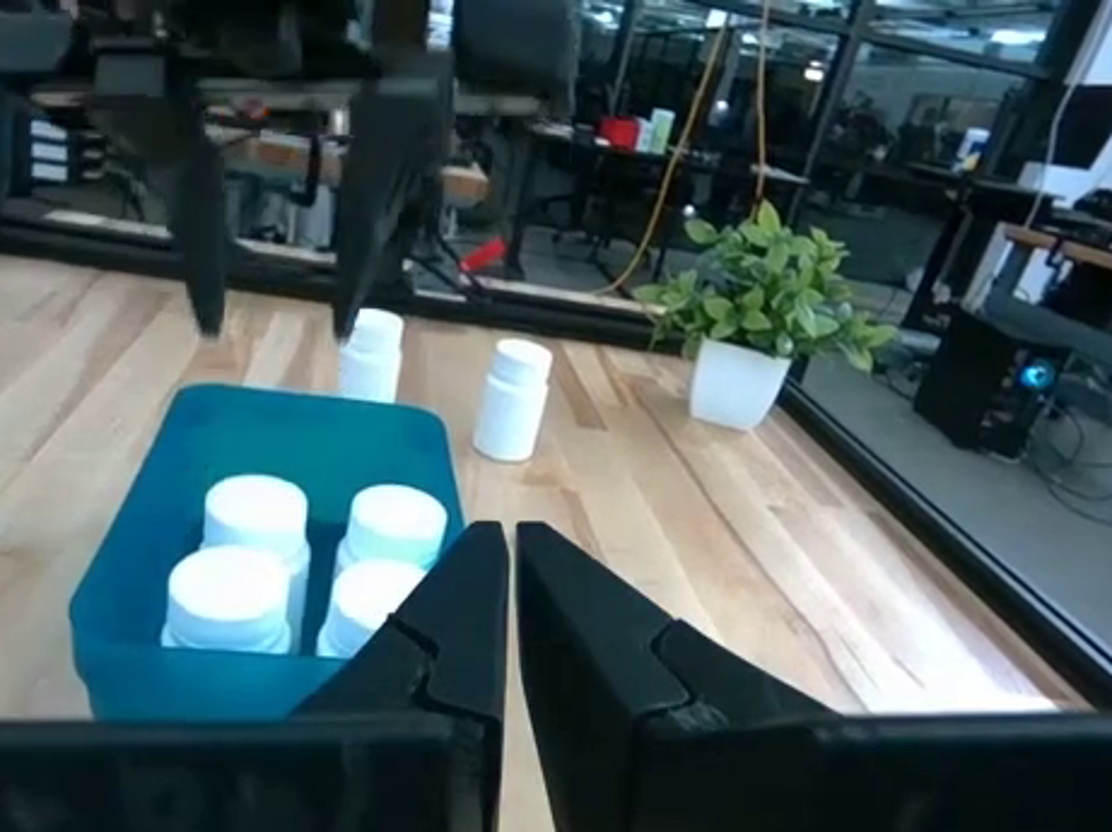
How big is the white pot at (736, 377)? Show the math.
True size: about 6.2 cm
Opposite edges: (694, 375), (775, 398)
Apparent size = sqrt((775 - 694)^2 + (398 - 375)^2) = 84 px
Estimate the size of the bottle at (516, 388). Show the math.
True size: about 7.7 cm
Opposite edges: (500, 460), (527, 340)
Apparent size = sqrt((527 - 500)^2 + (460 - 340)^2) = 123 px
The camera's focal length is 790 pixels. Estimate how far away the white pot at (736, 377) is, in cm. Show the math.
Depth = focal length * true size / apparent size = 790 * 6.2 / 84 = 58.3 cm
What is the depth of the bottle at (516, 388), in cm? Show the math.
Depth = focal length * true size / apparent size = 790 * 7.7 / 123 = 49.5 cm
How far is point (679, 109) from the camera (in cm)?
370.5
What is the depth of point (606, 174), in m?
3.687
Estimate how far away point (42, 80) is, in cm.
23.9
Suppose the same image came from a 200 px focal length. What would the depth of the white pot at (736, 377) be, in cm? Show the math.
Depth = focal length * true size / apparent size = 200 * 6.2 / 84 = 14.8 cm
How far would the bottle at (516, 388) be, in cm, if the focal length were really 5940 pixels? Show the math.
Depth = focal length * true size / apparent size = 5940 * 7.7 / 123 = 371.9 cm
